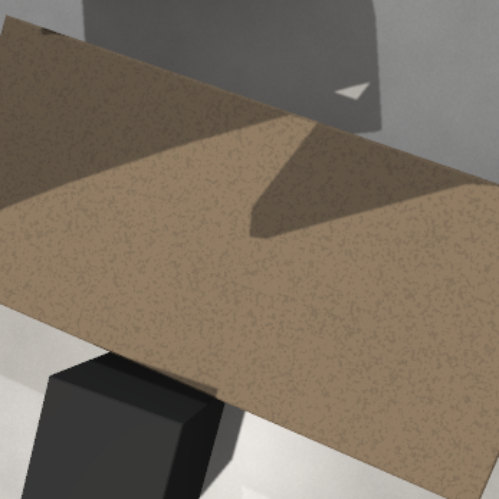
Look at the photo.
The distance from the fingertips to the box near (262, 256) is 8.2 cm.
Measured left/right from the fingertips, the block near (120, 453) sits 4.0 cm to the left.
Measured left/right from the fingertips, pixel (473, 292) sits 5.4 cm to the right.
